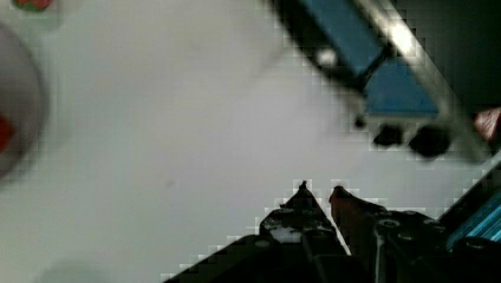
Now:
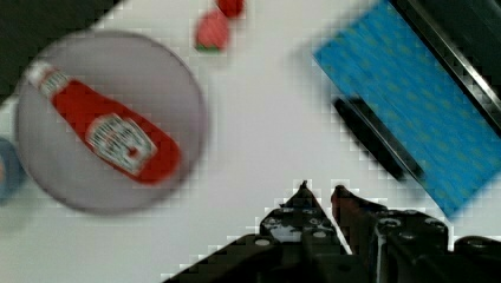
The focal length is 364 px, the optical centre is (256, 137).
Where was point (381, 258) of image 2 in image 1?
on the gripper
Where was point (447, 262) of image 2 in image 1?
on the gripper
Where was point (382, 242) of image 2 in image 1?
on the gripper
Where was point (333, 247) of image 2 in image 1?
on the gripper
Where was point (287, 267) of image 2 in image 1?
on the gripper
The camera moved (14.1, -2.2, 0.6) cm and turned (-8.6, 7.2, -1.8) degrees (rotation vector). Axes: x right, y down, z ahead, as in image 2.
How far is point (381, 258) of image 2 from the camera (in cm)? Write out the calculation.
Match in image 1: it moves with the camera, so can't triangulate
Depth by eye ≈ 11.5 cm
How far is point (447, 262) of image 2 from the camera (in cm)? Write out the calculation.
Match in image 1: it moves with the camera, so can't triangulate
Depth by eye ≈ 8.6 cm
